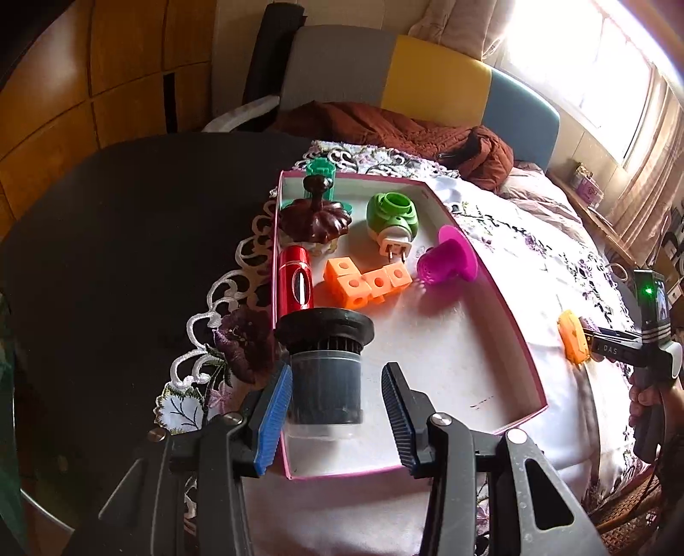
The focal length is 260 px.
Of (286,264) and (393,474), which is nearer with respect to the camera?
(393,474)

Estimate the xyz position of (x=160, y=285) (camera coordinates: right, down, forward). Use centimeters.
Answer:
(-15.5, -1.1, 19.5)

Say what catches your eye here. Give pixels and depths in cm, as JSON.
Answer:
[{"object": "brown lid", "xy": [314, 213], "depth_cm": 21.6}, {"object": "red tube", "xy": [297, 279], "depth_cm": 18.8}, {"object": "dark filter", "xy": [325, 363], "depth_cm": 12.2}, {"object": "pink-edged box", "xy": [529, 367], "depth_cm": 16.1}, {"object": "green plug", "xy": [390, 217], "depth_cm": 23.4}, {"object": "magenta cup", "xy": [449, 255], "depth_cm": 21.2}]

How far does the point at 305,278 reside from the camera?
0.19 m

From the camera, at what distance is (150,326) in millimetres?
171

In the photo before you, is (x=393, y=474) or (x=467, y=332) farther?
(x=467, y=332)

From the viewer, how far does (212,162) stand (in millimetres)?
343

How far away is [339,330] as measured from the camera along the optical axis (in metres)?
0.13

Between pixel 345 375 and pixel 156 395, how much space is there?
0.431 feet

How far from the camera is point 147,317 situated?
0.573 feet

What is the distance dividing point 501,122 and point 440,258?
947 mm

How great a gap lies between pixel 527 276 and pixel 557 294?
6.9 centimetres

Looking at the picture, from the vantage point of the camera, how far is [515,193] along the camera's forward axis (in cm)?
57.9

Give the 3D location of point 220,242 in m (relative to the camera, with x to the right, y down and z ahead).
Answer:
(-0.114, -0.055, 0.237)

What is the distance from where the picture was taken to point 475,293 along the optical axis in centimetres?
23.1

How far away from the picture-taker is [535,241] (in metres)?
0.36

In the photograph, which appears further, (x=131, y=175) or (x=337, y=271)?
(x=131, y=175)

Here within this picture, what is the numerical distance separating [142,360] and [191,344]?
44mm
